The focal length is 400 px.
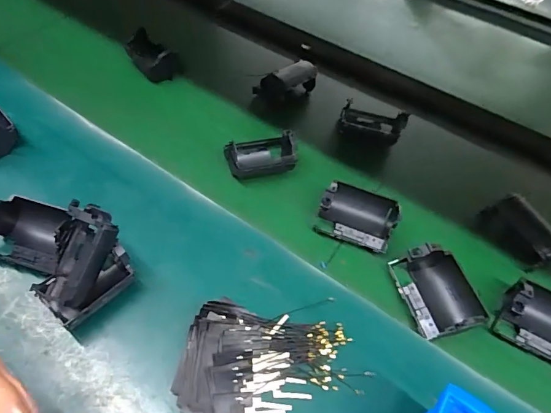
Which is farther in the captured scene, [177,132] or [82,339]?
[177,132]

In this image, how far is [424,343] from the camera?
33.9cm

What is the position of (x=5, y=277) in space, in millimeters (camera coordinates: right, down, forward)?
(-355, 94, 488)

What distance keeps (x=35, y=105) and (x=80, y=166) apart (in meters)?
0.112

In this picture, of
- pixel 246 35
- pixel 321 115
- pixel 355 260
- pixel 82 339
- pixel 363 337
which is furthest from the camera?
pixel 246 35

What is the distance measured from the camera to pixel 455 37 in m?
0.731

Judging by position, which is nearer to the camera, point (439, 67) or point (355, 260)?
point (355, 260)

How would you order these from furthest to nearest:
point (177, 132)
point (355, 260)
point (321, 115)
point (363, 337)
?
1. point (321, 115)
2. point (177, 132)
3. point (355, 260)
4. point (363, 337)

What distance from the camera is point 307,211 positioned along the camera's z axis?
417 millimetres

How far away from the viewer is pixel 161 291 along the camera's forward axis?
329mm

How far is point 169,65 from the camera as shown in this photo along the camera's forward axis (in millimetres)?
498

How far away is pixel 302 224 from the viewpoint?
0.409 meters

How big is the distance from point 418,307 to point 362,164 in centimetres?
20.6

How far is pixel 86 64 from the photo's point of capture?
518 millimetres

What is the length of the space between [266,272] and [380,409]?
0.132 metres

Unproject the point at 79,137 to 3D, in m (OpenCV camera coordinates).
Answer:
(-0.209, -0.074, 0.400)

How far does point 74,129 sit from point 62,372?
24.5 cm

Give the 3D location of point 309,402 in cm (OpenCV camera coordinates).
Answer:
(2.3, 14.3, 30.4)

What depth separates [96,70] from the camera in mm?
513

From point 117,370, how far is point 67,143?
9.32 inches

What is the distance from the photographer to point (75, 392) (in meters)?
0.280

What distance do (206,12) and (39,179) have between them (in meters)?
0.407
